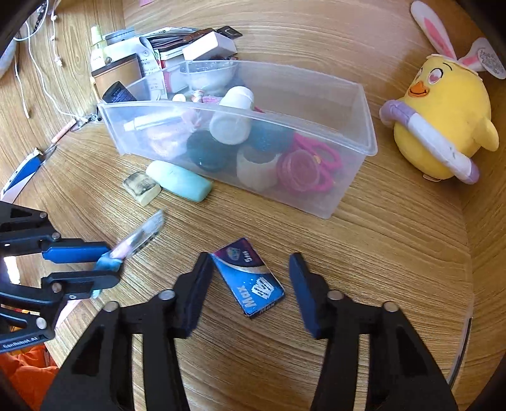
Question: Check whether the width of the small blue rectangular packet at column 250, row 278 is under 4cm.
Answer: Yes.

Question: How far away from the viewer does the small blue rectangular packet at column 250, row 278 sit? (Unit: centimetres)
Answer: About 11.3cm.

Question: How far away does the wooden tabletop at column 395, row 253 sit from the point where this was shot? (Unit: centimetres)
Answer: About 12.5cm.

